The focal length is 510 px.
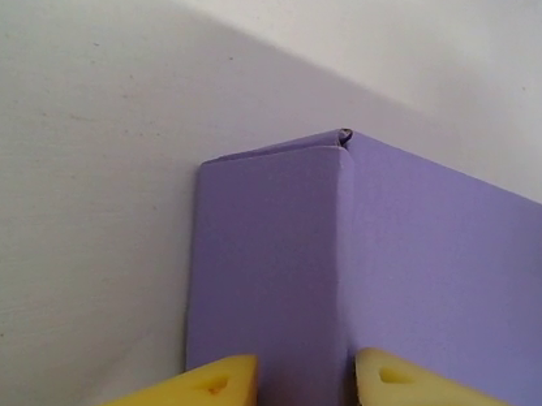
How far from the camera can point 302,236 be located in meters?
0.092

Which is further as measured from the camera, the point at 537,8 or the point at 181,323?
the point at 537,8

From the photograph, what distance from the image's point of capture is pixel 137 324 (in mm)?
106

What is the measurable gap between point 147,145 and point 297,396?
58 millimetres

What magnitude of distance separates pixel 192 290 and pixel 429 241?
0.057m

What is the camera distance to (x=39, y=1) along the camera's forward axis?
9.1 cm

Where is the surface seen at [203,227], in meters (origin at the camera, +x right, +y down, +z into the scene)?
(-0.015, 0.005, 0.113)

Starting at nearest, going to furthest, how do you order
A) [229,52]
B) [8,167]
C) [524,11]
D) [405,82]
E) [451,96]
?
[8,167] → [229,52] → [405,82] → [451,96] → [524,11]

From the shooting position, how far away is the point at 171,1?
0.375 ft

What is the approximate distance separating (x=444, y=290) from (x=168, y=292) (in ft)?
0.222

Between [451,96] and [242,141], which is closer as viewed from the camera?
[242,141]

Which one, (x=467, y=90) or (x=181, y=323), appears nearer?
(x=181, y=323)

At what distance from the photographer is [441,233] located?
12.7cm

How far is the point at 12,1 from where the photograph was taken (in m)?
0.087

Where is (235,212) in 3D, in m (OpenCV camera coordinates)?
(-0.007, 0.002, 0.105)

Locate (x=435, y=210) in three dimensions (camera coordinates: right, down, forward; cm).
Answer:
(4.1, 0.2, 12.6)

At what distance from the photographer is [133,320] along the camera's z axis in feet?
0.345

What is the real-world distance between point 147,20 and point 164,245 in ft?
0.159

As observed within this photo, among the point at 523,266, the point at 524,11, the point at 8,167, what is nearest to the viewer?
the point at 8,167

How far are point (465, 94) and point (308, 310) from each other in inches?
8.84

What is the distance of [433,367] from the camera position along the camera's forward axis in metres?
0.121

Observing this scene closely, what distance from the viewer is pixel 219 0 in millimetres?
126
